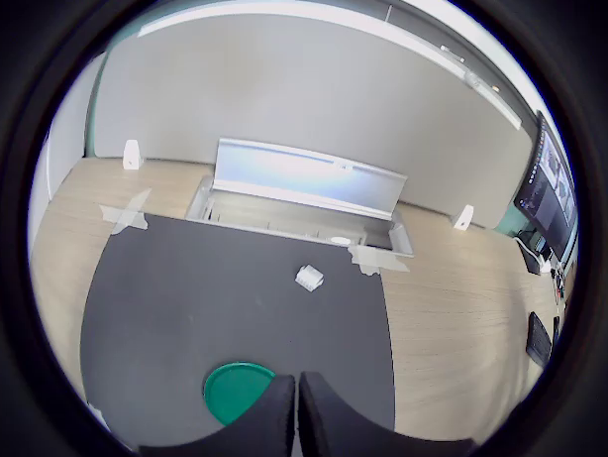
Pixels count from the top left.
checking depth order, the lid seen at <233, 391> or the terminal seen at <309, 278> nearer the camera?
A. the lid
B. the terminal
A
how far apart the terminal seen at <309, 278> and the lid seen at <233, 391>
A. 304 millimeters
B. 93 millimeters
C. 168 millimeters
C
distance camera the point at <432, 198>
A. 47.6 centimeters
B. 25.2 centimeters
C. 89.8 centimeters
A
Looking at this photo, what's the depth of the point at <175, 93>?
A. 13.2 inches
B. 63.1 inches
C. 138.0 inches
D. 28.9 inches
A
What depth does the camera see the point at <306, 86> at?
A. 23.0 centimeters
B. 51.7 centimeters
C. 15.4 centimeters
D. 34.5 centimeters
D
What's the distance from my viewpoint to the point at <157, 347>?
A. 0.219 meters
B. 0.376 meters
A
